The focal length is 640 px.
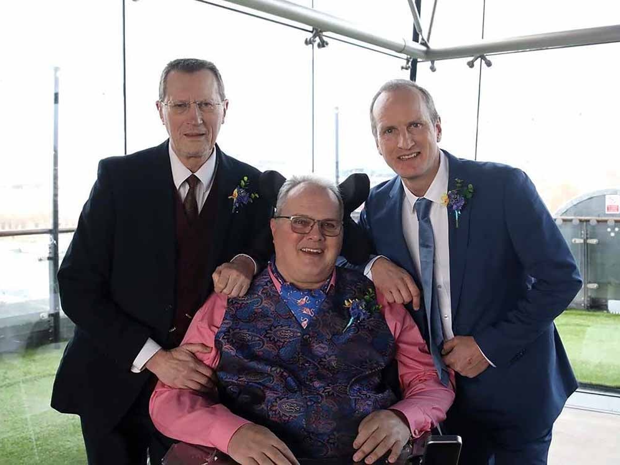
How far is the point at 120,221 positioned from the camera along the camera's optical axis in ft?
6.97

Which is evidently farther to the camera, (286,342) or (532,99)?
(532,99)

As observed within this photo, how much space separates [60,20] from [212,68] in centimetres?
134

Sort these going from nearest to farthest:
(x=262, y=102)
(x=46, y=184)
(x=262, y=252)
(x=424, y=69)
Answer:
(x=262, y=252), (x=46, y=184), (x=262, y=102), (x=424, y=69)

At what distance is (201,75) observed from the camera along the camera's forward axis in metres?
2.16

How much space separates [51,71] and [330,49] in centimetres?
181

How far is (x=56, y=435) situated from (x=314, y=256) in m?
2.30

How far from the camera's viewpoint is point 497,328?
2.11 meters

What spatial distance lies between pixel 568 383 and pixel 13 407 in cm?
265

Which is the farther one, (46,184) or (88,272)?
(46,184)

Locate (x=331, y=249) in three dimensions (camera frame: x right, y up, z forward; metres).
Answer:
(0.07, -0.06, 2.10)

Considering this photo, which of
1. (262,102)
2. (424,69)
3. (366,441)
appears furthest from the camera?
(424,69)

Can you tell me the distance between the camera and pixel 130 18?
10.1 feet

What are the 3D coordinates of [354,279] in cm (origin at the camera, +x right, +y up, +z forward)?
(15, -16, 221)

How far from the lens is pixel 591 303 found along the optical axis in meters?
5.81

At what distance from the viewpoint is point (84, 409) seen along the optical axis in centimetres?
220

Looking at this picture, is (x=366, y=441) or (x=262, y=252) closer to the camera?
(x=366, y=441)

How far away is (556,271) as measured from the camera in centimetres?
203

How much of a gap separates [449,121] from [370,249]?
10.5ft

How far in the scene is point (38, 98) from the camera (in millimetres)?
3150

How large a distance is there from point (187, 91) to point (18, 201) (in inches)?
57.9

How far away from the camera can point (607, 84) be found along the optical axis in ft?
16.4

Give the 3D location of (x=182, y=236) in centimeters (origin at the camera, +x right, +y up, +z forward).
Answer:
(-43, -1, 217)
